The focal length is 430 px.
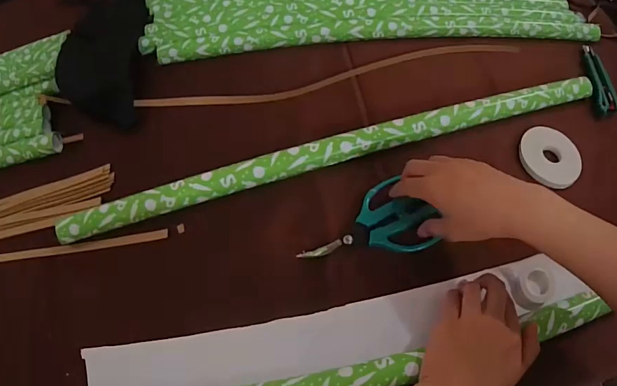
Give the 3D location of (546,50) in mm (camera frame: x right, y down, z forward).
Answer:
(362, -219, 557)

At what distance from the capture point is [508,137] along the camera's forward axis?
471 millimetres

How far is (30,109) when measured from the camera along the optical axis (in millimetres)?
527

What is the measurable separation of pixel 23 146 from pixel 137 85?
184 millimetres

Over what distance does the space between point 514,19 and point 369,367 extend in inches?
21.01

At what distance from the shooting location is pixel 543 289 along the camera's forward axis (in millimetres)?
376

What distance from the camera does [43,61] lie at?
1.774 ft

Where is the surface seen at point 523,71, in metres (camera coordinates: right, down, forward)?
(0.300, -0.170, 0.529)

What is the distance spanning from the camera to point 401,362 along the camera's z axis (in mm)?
332

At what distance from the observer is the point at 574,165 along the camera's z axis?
443mm

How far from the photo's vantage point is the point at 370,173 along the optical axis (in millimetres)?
460

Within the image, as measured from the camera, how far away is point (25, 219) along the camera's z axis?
436 millimetres

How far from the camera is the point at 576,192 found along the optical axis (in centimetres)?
41.9

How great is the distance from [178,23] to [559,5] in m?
0.626

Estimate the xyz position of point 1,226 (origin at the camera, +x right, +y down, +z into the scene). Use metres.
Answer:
(-0.374, 0.039, 0.426)
